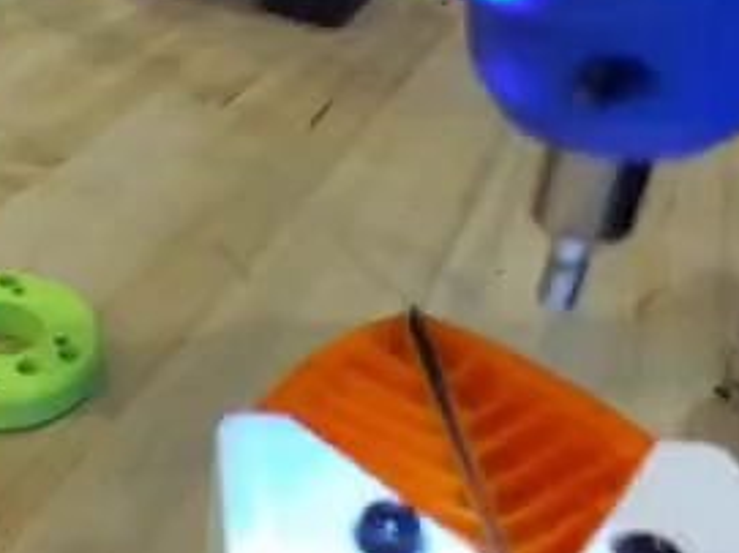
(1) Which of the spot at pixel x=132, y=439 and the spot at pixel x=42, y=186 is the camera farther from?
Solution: the spot at pixel x=42, y=186
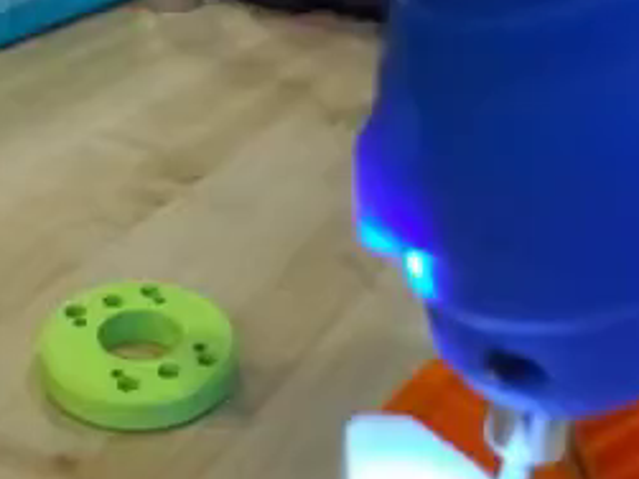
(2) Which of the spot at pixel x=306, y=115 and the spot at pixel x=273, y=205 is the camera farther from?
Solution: the spot at pixel x=306, y=115
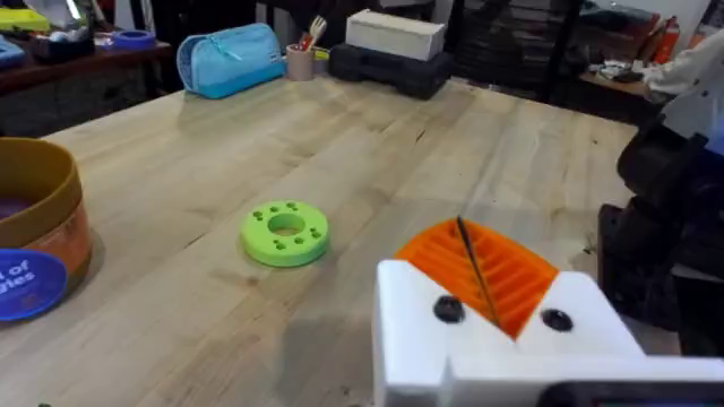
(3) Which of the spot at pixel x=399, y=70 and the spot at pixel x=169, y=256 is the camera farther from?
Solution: the spot at pixel x=399, y=70
